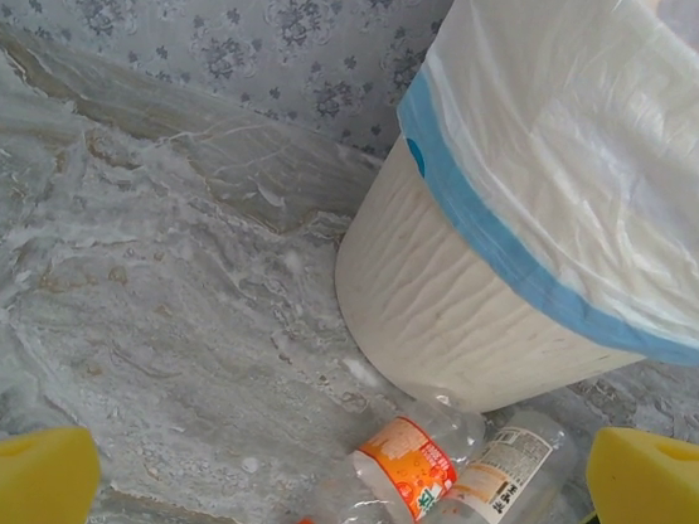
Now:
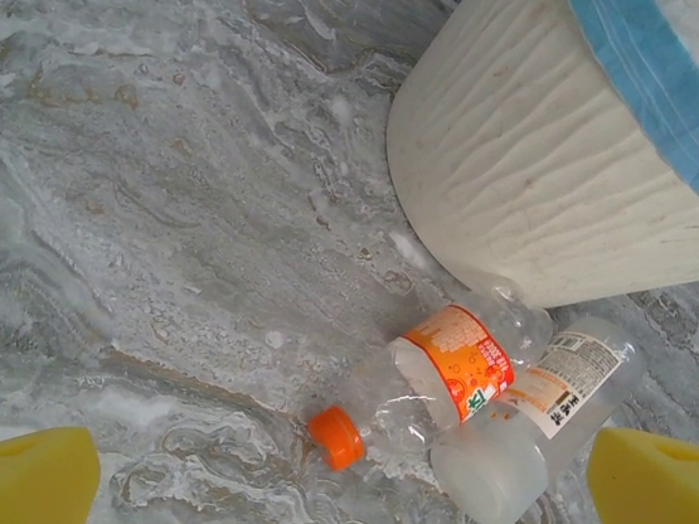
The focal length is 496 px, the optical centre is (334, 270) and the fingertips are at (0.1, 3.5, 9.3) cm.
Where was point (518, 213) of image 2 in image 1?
[437, 338]
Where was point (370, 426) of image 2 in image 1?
out of view
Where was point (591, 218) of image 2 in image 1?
[488, 339]
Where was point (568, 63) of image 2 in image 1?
[443, 232]
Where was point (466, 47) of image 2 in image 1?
[378, 214]
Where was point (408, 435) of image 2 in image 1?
out of view
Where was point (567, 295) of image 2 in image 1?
[500, 397]
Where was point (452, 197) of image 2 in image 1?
[388, 329]
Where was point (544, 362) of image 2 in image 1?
[486, 457]
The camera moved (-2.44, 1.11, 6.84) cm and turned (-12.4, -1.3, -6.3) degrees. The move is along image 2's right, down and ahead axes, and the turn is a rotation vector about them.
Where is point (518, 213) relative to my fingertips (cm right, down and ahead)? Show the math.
Same point in image 1: (437, 338)
Lens distortion: small
With the camera's turn undone = (437, 338) rotated by (12.4, 1.3, 6.3) degrees = (446, 242)
Shift in x = 446 − 518 = -72 px
Pixels from centre = 446 − 334 = 112 px
Depth = (focal length × move right − pixels from centre × move ahead) / shift = (496 × (-2.44) − 112 × 6.84) / (-72) = (-1210.24 − 766.08) / (-72) = -1976.32 / (-72) = 27.4 cm
Right of the camera = (x − centre x) × depth / focal length = (518 − 334) × 27.4 / 496 = 10.2 cm
Down from the camera = (y − centre y) × depth / focal length = (213 − 270) × 27.4 / 496 = -3.1 cm
From the fingertips = (right, down, depth) − fingertips = (10.2, -3.1, 27.4) − (0.1, 3.5, 9.3) = (10.1, -6.6, 18.1) cm
Is that point where the fingertips would close? no
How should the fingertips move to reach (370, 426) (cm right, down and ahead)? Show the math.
Same point in image 1: out of view, so can't triangulate
Depth ≈ 26.0 cm
Right of the camera = (x − centre x) × depth / focal length = (370 − 334) × 26.0 / 496 = 1.9 cm
Down from the camera = (y − centre y) × depth / focal length = (426 − 270) × 26.0 / 496 = 8.2 cm
From the fingertips = (right, down, depth) − fingertips = (1.9, 8.2, 26.0) − (0.1, 3.5, 9.3) = (1.8, 4.7, 16.7) cm
Is that point where the fingertips would close? no
